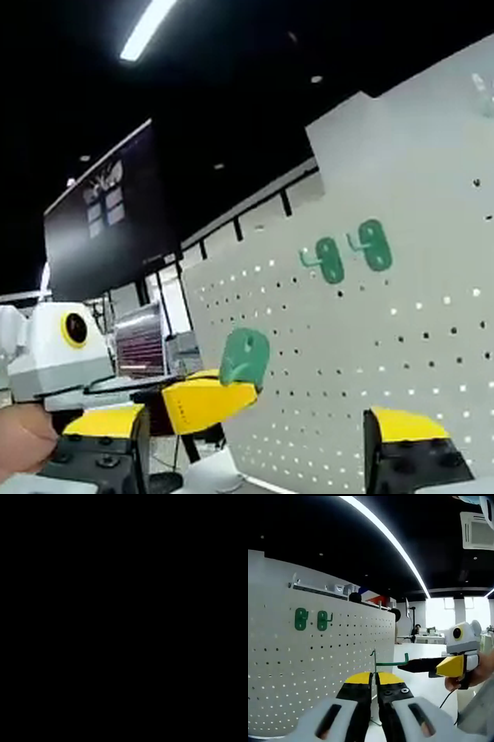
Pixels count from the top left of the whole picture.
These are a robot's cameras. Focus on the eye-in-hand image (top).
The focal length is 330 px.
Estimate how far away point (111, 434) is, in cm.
8.2
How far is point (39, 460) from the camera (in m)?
0.157
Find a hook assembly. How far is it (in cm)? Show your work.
Position in the image: (243, 354)
Opposite edges: (223, 354), (268, 361)
Span in the image = √((268 − 223)² + (361 − 354)²) = 46 px
Actual span ≈ 2.5 cm
Distance = focal length × actual span ÷ span in the image = 330 × 2.5 ÷ 46 = 17.9 cm
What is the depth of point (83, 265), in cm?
85.3
